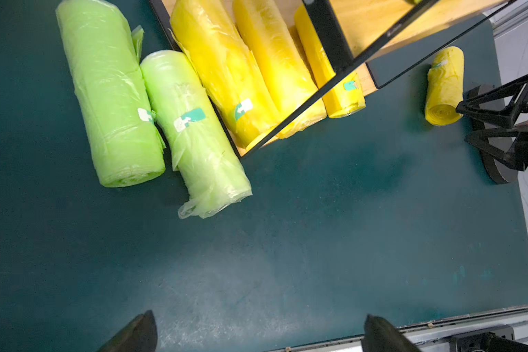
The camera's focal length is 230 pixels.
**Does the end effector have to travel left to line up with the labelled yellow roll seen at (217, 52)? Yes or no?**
Yes

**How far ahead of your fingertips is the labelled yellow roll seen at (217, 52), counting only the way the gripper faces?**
Approx. 17.7 centimetres

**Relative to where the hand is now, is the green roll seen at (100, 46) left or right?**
Left

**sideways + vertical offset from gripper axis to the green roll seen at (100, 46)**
12.3 centimetres left and 10.6 centimetres up

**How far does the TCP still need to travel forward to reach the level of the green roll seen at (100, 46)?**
Approx. 14.6 centimetres

